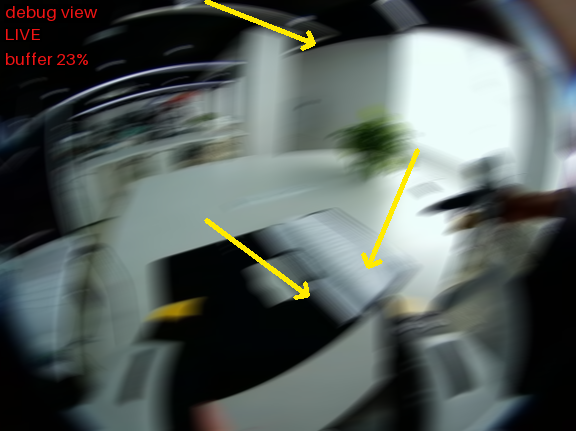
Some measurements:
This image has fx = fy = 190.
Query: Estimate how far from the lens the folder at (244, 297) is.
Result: about 30.0 centimetres
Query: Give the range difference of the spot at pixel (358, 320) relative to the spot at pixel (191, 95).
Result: about -504.2 centimetres
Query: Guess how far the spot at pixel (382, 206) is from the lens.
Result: about 64.2 centimetres
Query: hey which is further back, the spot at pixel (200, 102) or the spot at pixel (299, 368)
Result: the spot at pixel (200, 102)
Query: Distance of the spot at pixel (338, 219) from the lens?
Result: about 54.2 centimetres
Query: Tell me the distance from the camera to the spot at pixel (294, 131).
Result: about 361.6 centimetres
